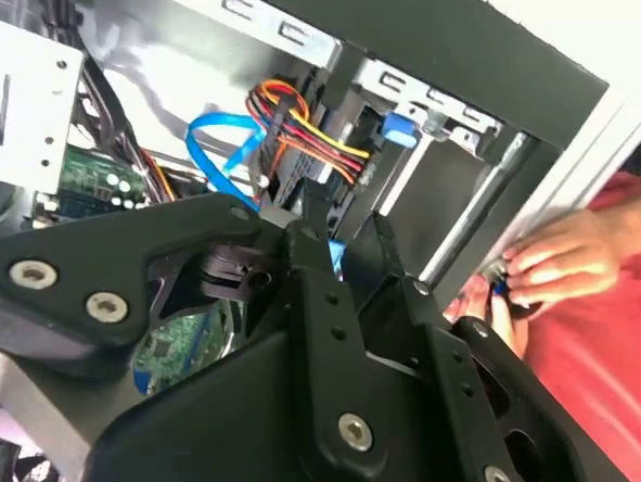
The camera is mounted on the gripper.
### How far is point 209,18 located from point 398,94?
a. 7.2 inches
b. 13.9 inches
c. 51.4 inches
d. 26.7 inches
a.

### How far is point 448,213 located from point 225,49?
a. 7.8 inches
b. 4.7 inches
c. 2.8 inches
a.

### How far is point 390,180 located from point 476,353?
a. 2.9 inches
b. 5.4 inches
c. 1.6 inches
b.

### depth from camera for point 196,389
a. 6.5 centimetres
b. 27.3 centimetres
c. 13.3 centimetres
a.

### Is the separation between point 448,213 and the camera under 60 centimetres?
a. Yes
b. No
a.

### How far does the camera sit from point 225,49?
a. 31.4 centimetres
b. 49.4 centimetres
a.

